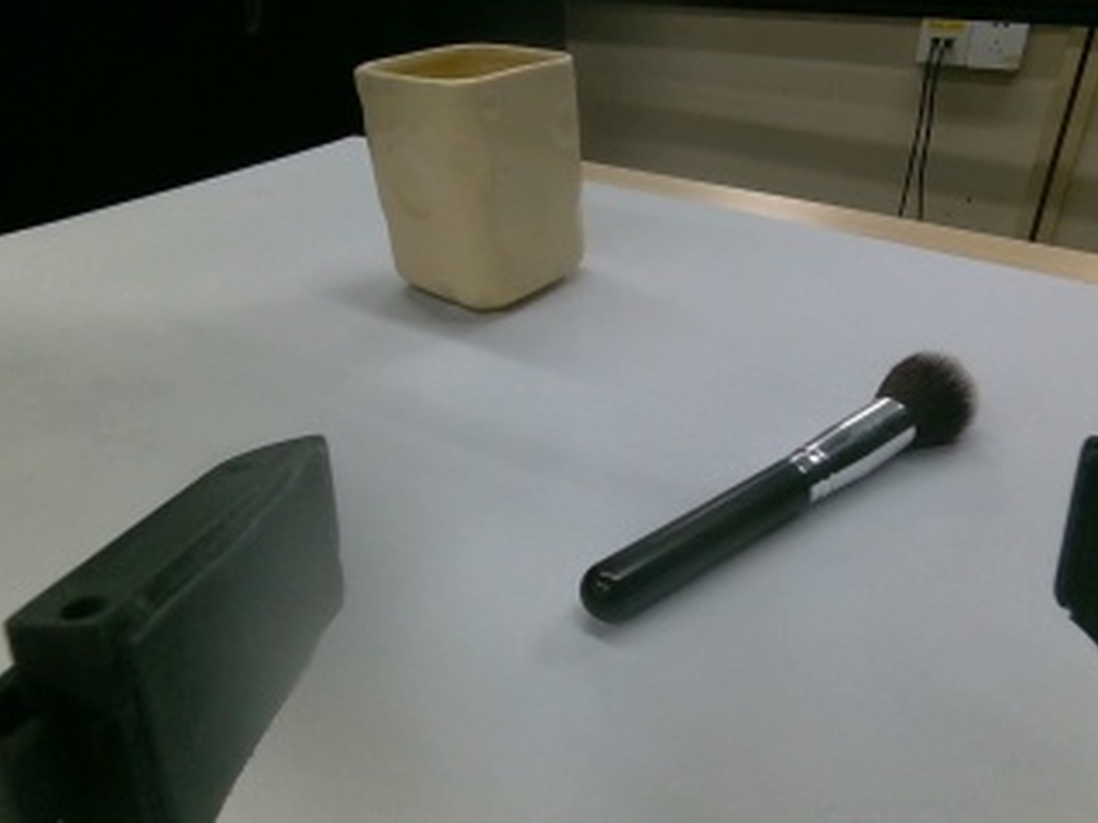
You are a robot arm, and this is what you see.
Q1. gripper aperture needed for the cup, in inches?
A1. 4 inches

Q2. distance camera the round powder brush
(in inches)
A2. 9 inches

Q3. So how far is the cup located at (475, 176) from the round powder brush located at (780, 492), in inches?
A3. 8 inches

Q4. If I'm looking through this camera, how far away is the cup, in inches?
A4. 13 inches

